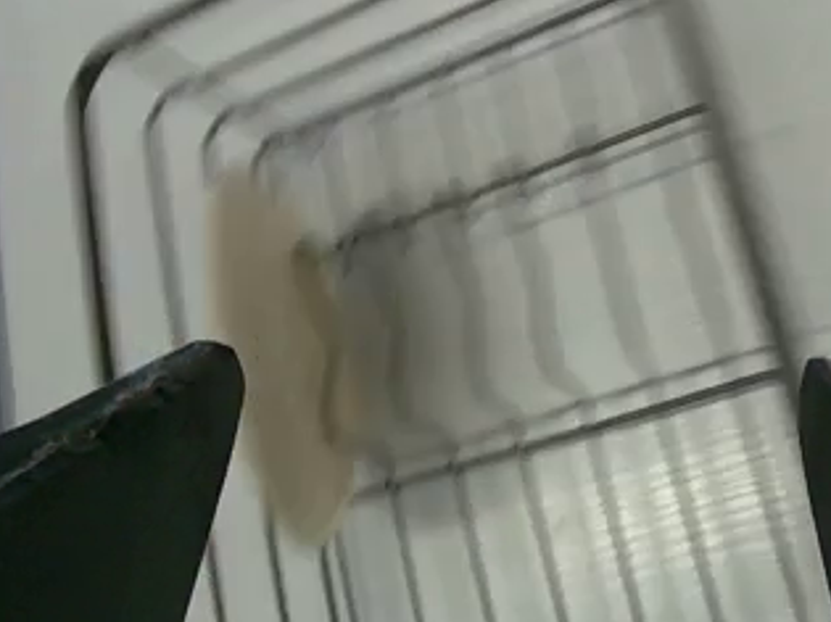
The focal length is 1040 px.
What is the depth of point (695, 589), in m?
0.401
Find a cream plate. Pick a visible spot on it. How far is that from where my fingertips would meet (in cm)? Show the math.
Where the fingertips would meet: at (511, 376), depth ≈ 14.9 cm
Cream plate: at (270, 383), depth ≈ 36.6 cm
Forward = object depth − fingertip depth = 36.6 − 14.9 = 21.7 cm
Right of the fingertips ≈ -9.4 cm
Down from the fingertips ≈ 2.7 cm
Straight-line distance = √(forward² + right² + down²) = √(21.7² + (-9.4)² + 2.7²) = 23.8 cm
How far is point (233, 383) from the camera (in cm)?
15.3
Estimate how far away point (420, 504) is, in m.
0.453
